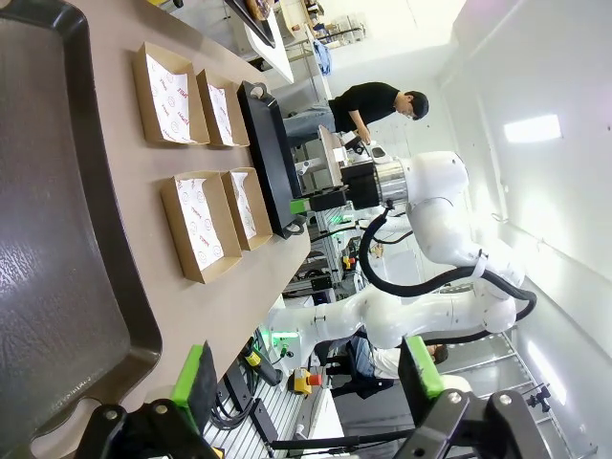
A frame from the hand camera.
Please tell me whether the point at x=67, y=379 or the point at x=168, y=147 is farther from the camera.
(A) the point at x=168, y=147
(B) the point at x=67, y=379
(A) the point at x=168, y=147
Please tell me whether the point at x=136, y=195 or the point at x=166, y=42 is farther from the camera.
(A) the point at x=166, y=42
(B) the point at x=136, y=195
(A) the point at x=166, y=42
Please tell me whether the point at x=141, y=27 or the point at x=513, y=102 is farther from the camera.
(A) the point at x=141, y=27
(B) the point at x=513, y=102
(B) the point at x=513, y=102
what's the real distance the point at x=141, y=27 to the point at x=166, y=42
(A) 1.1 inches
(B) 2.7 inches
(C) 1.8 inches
(B) 2.7 inches
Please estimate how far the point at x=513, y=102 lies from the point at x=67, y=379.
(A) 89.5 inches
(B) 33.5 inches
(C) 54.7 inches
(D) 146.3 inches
(D) 146.3 inches
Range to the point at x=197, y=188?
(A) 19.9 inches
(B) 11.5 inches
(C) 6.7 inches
(A) 19.9 inches
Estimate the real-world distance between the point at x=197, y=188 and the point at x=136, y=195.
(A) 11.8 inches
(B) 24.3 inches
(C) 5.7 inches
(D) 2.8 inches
(C) 5.7 inches
